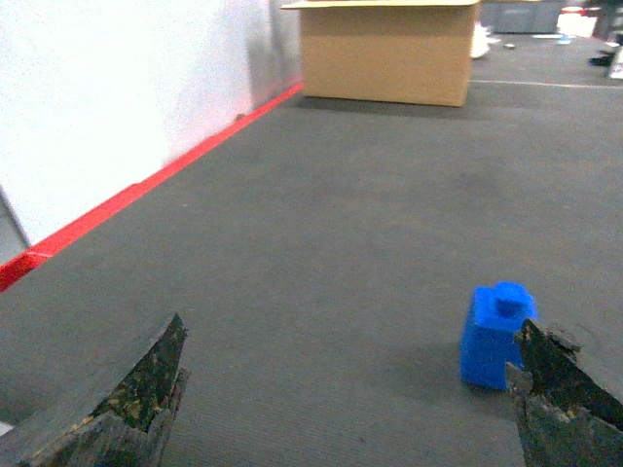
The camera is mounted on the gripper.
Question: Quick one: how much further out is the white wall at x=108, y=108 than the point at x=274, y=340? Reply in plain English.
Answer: The distance from the camera to the white wall at x=108, y=108 exceeds that to the point at x=274, y=340 by 25.1 centimeters.

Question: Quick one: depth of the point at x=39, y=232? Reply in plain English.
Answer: The distance between the lens and the point at x=39, y=232 is 55.0 centimeters.

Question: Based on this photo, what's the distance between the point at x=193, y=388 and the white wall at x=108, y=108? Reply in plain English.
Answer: Measured in 3D, the distance from the point at x=193, y=388 to the white wall at x=108, y=108 is 50.8 centimeters.

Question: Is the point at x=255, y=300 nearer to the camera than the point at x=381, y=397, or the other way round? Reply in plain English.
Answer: Of the point at x=381, y=397 and the point at x=255, y=300, the lower depth value goes to the point at x=381, y=397.

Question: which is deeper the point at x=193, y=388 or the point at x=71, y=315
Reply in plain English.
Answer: Of the point at x=193, y=388 and the point at x=71, y=315, the more remote from the camera is the point at x=71, y=315.

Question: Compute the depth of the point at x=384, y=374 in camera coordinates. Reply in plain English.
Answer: From the viewpoint of this photo, the point at x=384, y=374 is 34.5 centimeters away.

